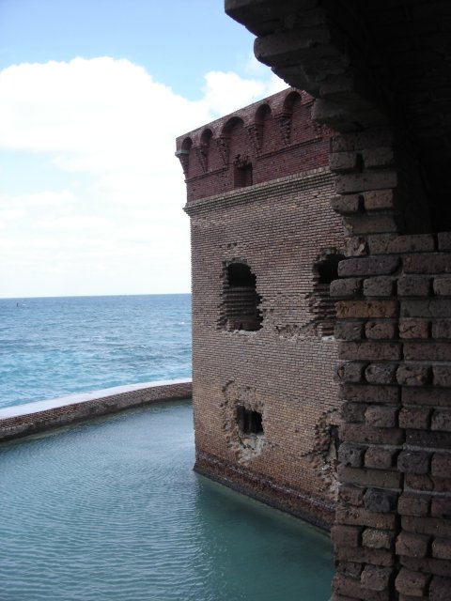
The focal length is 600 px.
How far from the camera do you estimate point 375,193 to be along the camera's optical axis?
380 cm

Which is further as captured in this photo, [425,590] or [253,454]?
[253,454]

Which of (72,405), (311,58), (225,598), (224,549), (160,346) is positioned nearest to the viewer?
(311,58)

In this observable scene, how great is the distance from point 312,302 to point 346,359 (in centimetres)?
733

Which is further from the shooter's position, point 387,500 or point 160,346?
point 160,346

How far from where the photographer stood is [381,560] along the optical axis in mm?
3598

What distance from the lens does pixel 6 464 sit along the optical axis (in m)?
16.3

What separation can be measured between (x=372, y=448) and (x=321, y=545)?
7.60 metres

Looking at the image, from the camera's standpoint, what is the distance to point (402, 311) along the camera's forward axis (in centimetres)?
362

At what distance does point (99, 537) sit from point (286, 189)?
24.4 feet

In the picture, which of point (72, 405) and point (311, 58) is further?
point (72, 405)

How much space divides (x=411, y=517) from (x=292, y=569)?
7.00 metres

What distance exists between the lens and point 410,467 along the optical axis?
353 centimetres

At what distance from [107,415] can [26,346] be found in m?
54.6

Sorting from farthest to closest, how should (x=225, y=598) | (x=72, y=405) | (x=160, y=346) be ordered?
(x=160, y=346)
(x=72, y=405)
(x=225, y=598)

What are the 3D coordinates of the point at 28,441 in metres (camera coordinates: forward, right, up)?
(18.73, -6.13, -4.40)

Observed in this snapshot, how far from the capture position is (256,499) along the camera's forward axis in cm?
1241

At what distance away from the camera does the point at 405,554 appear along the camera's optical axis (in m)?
3.52

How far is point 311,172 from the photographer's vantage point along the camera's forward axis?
35.1ft

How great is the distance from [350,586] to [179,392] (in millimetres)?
20898

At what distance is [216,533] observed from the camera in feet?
37.1

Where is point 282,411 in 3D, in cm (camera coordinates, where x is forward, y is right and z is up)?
(1166, 110, -216)

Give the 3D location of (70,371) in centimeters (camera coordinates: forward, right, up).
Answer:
(5041, -1294, -594)
